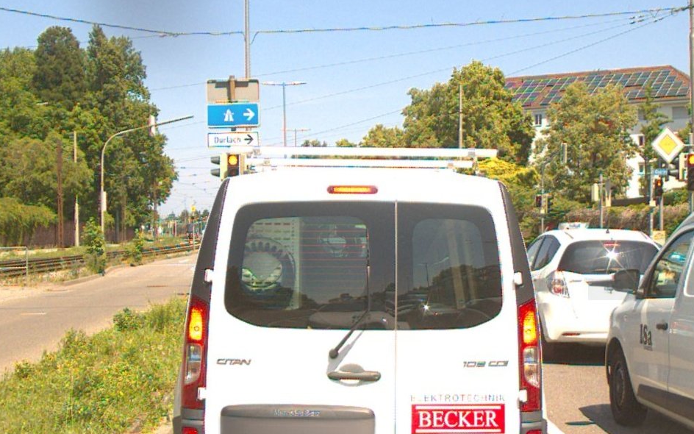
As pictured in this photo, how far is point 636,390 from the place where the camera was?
922 cm

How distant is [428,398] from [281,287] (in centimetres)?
93

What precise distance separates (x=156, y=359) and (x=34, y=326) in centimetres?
890

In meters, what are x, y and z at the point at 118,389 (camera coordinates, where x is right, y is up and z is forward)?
(-1.71, -1.23, 8.89)

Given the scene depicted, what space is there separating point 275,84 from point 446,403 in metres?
56.6

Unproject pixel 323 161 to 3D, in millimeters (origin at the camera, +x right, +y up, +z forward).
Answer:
(-129, 283, 6381)

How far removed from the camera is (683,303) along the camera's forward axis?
8190 millimetres

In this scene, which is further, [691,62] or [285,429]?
[691,62]

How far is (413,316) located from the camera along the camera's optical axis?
5264mm

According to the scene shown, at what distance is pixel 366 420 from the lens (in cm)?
521

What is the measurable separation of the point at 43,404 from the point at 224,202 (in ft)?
13.4

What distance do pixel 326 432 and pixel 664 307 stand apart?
420 centimetres

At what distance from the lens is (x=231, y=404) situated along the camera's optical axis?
17.2ft

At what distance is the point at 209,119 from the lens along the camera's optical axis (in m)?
27.1

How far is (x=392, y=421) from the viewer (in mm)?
5194

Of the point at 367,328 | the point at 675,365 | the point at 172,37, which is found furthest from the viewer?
the point at 172,37

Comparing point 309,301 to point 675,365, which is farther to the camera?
point 675,365

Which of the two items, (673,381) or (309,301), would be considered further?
(673,381)

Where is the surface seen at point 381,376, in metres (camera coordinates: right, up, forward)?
(0.15, -0.66, 5.16)

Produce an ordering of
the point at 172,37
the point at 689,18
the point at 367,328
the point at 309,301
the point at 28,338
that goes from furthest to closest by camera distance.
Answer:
the point at 689,18, the point at 172,37, the point at 28,338, the point at 309,301, the point at 367,328

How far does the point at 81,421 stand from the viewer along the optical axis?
796 centimetres

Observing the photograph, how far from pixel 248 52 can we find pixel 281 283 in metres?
24.3

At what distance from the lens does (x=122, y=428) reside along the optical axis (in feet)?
26.7
